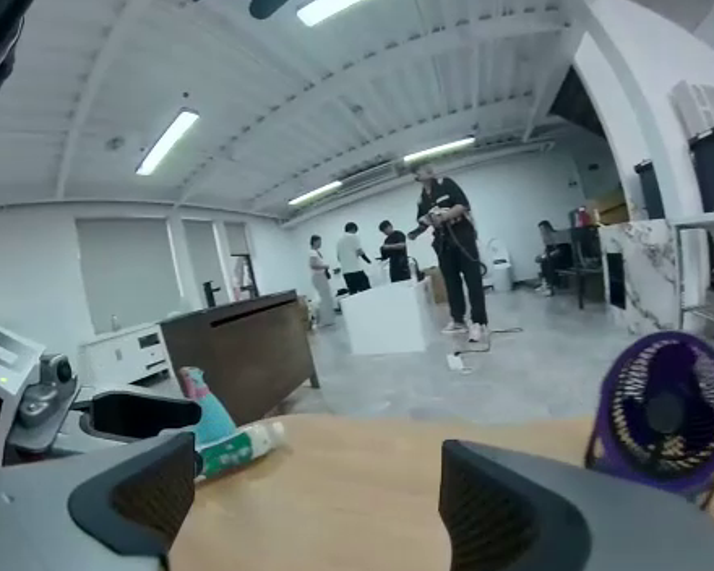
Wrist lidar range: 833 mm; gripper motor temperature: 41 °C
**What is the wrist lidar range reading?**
The wrist lidar range reads 833 mm.

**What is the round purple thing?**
A small fan

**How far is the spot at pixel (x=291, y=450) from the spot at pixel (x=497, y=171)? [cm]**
554 cm

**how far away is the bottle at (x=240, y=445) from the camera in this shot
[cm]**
33 cm

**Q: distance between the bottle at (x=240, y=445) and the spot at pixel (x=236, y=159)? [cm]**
362 cm

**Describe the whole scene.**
A gripper's dark jaws reach over a light wooden table holding a few items near its edges. Beyond it is a large white room with a grey floor, a ribbed ceiling and long bright lights. Several people stand in the middle of the room, and another sits further back on the right.

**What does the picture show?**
A wide-angle view from between a gripper's two jaws, looking over a wooden tabletop into a bright white room with several people.

